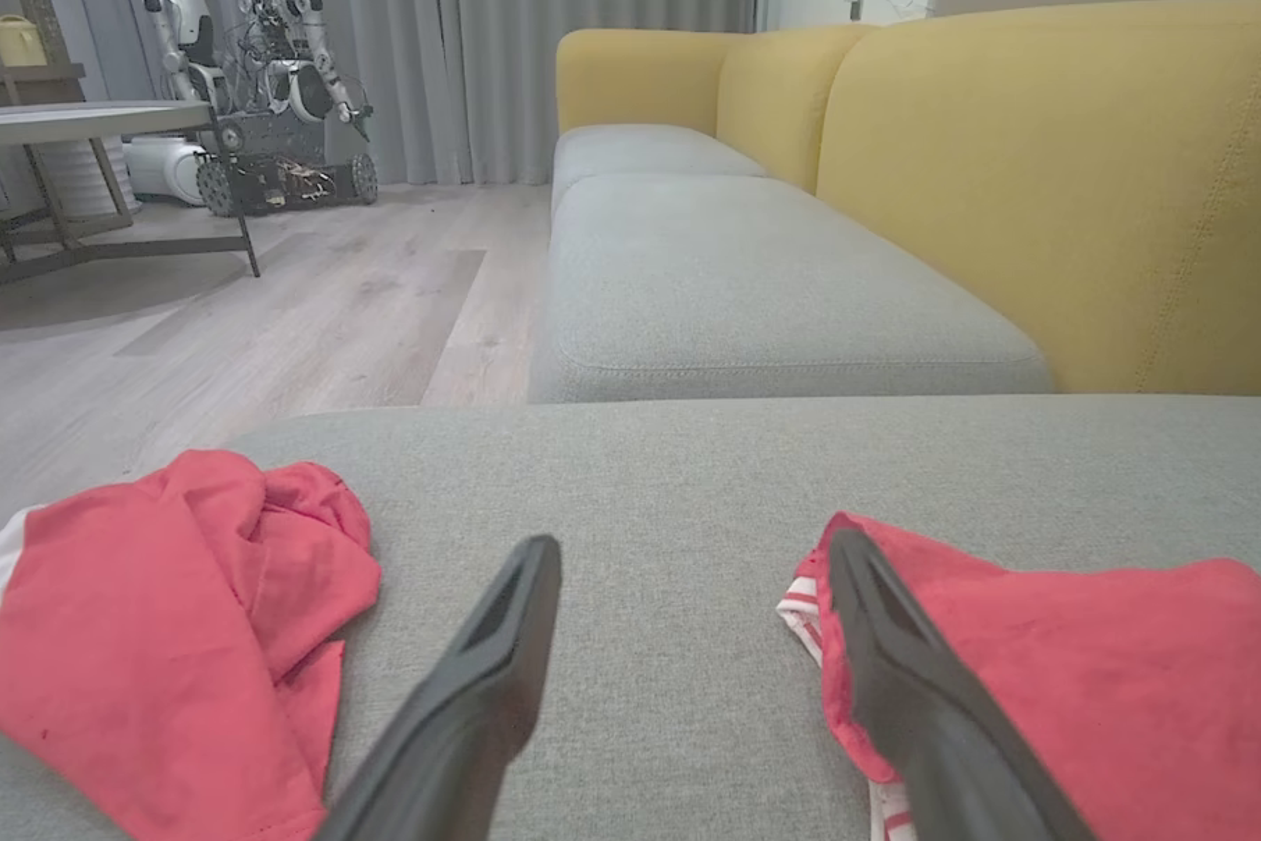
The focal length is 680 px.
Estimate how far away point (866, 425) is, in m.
0.47
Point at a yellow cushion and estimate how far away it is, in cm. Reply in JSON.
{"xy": [1164, 167], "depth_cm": 63.7}
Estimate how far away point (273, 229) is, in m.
2.48
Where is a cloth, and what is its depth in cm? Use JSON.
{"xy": [162, 595], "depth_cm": 24.9}
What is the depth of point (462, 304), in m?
1.81
